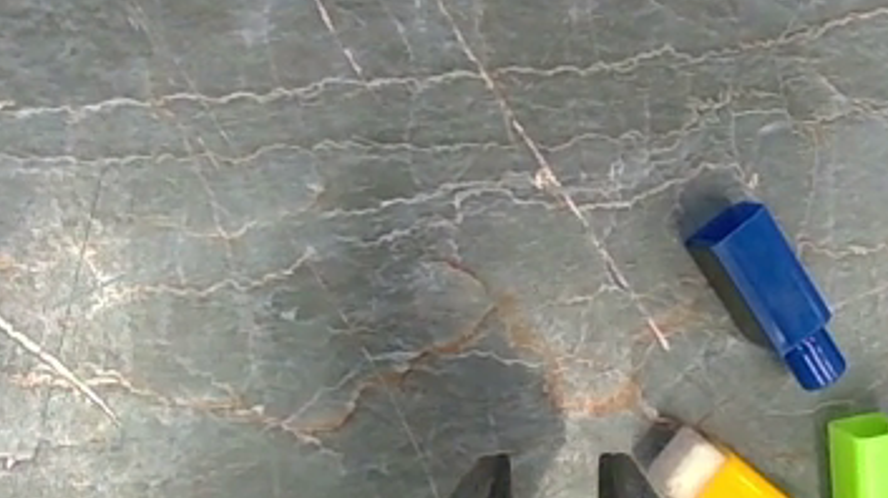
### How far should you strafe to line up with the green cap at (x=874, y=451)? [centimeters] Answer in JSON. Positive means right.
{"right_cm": 5}

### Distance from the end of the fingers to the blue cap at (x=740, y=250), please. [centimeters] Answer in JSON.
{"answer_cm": 5}

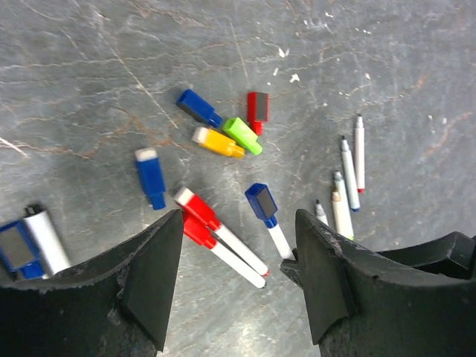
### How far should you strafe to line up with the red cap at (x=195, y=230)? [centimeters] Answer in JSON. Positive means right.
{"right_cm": -3}

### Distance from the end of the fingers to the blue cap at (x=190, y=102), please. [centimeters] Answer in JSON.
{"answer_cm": 9}

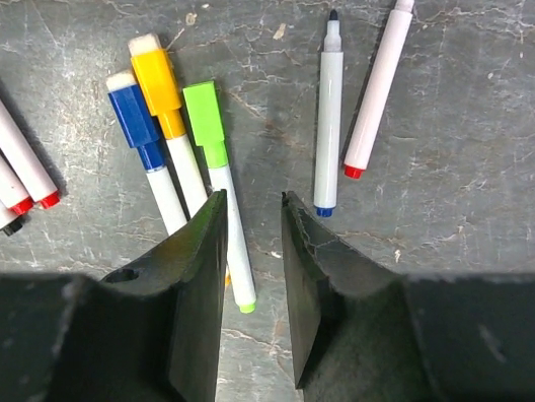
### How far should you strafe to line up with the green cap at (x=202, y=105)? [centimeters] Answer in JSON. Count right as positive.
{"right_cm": -2}

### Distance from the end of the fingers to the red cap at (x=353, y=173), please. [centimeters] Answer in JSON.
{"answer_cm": 5}

